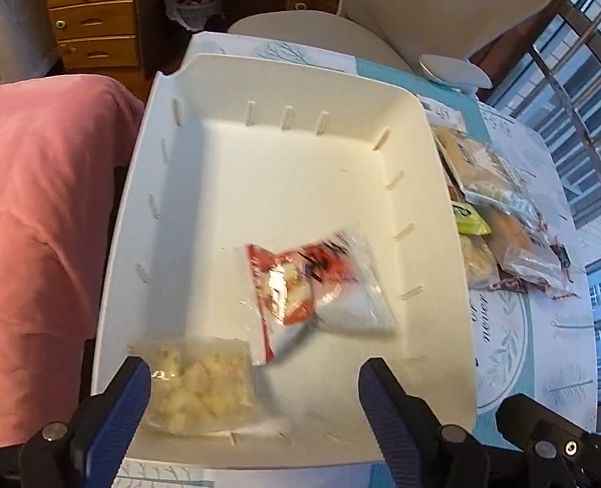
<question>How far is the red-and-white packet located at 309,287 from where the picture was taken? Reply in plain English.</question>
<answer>Its depth is about 9.8 in.</answer>
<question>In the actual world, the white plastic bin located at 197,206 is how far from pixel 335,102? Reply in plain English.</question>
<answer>6.8 in or so.</answer>
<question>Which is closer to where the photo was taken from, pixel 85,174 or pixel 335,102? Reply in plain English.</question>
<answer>Pixel 335,102, it seems.</answer>
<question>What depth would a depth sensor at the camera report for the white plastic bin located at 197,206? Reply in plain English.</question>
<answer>Somewhere near 12.3 in.</answer>
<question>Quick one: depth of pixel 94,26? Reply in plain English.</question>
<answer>Its depth is about 34.7 in.</answer>
